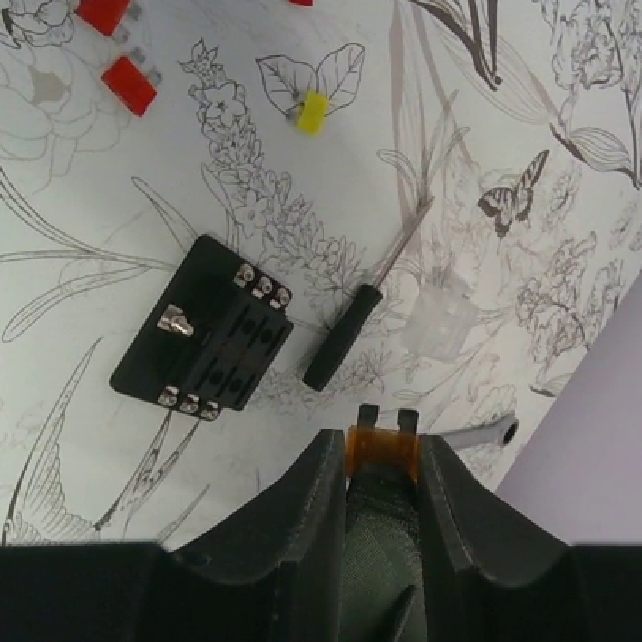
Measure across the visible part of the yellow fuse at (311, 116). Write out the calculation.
True size ≈ 2.0 cm
Opposite edges: (306, 133), (319, 94)
Size in the image = √((319 - 306)² + (133 - 94)²) = 41 px
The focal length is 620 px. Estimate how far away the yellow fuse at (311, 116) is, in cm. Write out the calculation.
Distance from the camera = focal length · true size / size in the image = 620 · 2.0 / 41 = 30.2 cm
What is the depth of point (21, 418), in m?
0.266
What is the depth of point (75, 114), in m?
0.227
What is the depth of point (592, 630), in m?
0.032
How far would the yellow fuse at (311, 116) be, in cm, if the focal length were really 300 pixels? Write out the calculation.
Distance from the camera = focal length · true size / size in the image = 300 · 2.0 / 41 = 14.6 cm
